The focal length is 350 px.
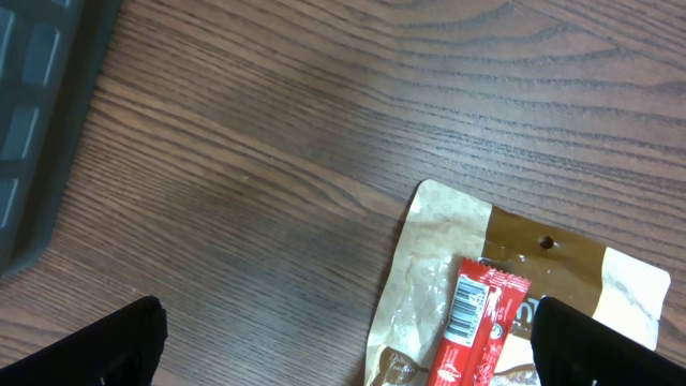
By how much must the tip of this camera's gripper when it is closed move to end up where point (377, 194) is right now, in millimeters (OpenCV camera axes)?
(20, -33, 107)

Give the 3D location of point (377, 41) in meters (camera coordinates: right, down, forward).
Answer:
(0.018, -0.084, 0.192)

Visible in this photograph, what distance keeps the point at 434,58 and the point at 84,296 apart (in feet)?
0.85

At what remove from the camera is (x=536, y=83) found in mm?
190

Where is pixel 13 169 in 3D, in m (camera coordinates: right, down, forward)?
(-0.153, -0.011, 0.159)

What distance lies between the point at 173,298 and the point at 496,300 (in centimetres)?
18.8

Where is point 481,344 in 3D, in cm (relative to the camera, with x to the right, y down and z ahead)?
(6.8, 7.5, 17.3)

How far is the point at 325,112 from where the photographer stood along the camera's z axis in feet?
0.65

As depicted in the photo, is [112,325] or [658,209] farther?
[658,209]

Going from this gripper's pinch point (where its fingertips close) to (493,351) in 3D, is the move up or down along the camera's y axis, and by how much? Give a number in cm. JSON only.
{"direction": "down", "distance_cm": 4.5}

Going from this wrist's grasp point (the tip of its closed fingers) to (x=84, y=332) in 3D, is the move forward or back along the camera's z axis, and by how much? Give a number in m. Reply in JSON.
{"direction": "back", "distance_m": 0.026}

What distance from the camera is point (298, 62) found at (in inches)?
7.71

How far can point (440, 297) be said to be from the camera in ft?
0.60

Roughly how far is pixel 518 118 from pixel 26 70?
23.7 cm

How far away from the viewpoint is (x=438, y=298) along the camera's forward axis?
0.18m

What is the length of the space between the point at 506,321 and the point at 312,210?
0.12 m

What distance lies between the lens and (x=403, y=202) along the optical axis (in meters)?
0.20

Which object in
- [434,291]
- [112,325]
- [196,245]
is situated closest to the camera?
[112,325]

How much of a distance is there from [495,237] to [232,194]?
153 millimetres

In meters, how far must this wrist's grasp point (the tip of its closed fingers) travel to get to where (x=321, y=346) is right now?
0.14

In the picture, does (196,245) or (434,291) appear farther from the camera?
(196,245)

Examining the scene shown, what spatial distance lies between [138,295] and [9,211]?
0.08 m

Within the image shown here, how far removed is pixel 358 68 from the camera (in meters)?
0.19

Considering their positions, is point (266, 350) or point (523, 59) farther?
point (266, 350)

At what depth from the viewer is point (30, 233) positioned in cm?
19.2

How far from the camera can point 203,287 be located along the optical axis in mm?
214

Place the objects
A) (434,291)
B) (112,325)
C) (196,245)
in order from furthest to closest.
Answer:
(196,245), (434,291), (112,325)
